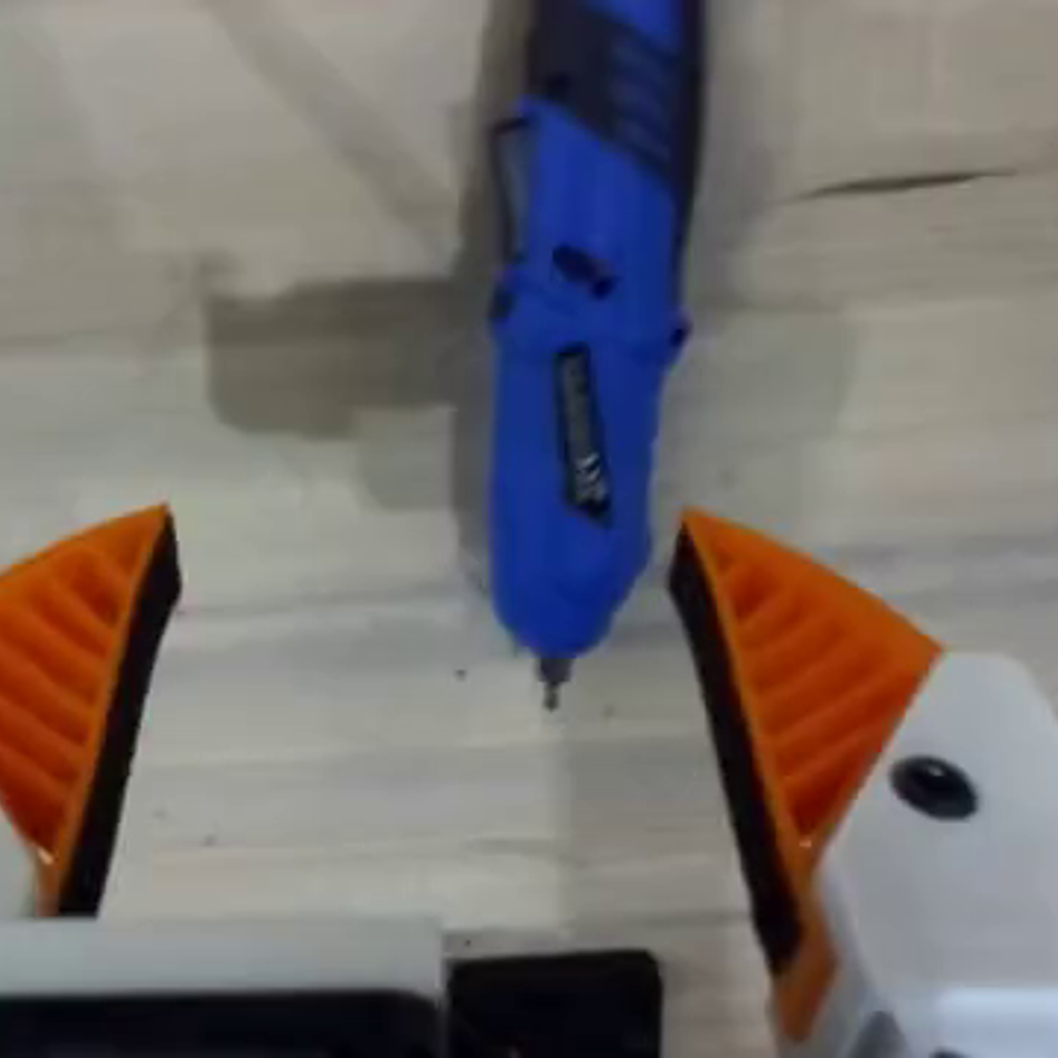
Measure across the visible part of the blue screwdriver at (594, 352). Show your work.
Actual size: about 4.7 cm
Endpoints: (499, 349), (675, 355)
Size in pixels = sqrt((675 - 499)^2 + (355 - 349)^2) = 176 px
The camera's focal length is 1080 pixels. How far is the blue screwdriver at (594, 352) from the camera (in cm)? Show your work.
Distance = focal length * actual size / size in pixels = 1080 * 4.7 / 176 = 28.8 cm
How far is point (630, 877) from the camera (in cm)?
39.8
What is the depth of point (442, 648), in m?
0.359
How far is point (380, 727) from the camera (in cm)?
37.0
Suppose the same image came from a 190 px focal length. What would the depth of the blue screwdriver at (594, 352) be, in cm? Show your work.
Distance = focal length * actual size / size in pixels = 190 * 4.7 / 176 = 5.1 cm
